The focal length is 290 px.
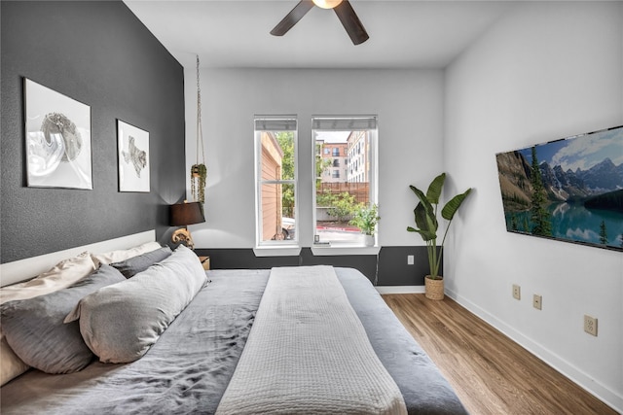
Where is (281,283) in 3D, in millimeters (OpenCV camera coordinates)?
(-216, 553, 2096)

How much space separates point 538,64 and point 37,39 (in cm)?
341

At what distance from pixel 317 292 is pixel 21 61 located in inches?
81.1

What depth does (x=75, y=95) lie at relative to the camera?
1.84 meters

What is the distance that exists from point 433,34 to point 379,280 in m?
2.88

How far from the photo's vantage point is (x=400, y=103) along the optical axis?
3.74 metres

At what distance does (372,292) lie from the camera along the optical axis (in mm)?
1992

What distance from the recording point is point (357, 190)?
3914mm

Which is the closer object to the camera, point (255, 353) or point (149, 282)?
point (255, 353)

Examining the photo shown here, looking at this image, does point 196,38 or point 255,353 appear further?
point 196,38

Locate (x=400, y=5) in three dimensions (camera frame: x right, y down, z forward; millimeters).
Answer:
(765, -1739, 2471)

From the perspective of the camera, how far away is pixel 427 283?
361 cm

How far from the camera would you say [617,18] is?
175 centimetres

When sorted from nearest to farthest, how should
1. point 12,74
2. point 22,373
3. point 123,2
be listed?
point 22,373 < point 12,74 < point 123,2

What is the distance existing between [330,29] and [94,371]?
3.10 metres

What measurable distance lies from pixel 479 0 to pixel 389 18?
733mm

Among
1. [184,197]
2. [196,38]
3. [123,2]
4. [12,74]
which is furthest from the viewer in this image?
[184,197]

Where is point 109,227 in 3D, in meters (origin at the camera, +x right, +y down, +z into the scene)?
(-1.52, 0.15, 2.16)

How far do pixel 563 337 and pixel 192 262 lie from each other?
2.75 meters

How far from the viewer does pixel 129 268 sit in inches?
70.3

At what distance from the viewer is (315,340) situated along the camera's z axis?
1.27 meters

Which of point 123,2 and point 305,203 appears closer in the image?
point 123,2

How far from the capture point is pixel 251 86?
12.0 feet
